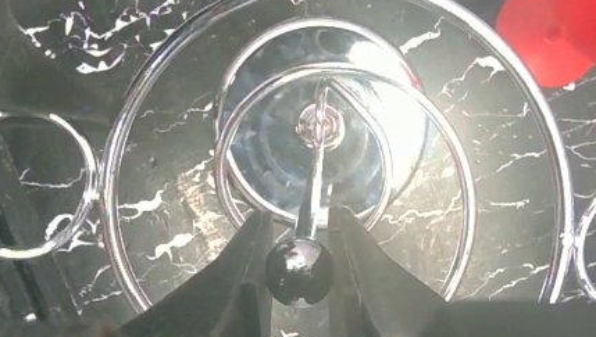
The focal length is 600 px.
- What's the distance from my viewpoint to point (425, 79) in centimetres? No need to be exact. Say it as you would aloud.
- forty-two centimetres
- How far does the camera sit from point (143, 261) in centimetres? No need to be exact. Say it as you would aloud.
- forty-three centimetres
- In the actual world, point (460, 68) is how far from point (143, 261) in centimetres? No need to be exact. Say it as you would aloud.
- twenty-six centimetres
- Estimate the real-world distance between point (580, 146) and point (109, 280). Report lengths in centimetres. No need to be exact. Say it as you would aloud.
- thirty-five centimetres
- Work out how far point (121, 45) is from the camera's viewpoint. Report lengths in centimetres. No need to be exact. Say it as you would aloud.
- forty-two centimetres
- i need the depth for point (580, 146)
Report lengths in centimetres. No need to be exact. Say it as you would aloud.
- forty-two centimetres
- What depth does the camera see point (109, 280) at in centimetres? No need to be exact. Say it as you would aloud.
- forty-four centimetres
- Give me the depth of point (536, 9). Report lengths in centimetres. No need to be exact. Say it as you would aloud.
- forty-one centimetres
